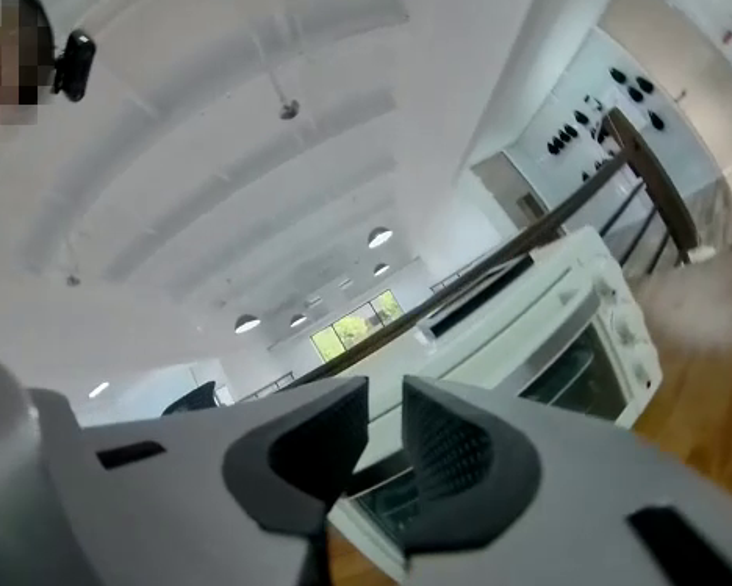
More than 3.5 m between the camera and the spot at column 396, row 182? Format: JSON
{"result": true}
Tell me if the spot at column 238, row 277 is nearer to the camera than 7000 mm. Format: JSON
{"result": true}
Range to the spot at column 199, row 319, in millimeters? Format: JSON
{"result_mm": 5264}
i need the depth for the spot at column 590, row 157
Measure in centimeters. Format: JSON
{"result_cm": 226.2}
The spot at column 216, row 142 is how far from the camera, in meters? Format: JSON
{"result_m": 2.224}
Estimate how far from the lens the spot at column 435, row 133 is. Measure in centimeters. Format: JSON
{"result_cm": 265.6}
